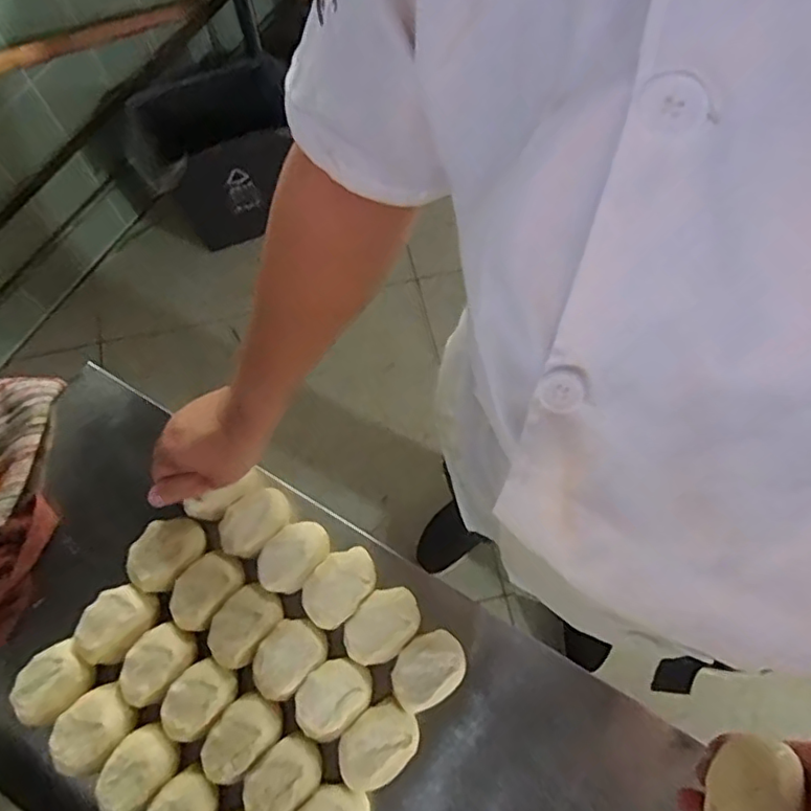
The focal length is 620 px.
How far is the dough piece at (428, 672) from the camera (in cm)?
51.9
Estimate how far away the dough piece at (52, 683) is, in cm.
52.3
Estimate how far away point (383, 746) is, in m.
0.482
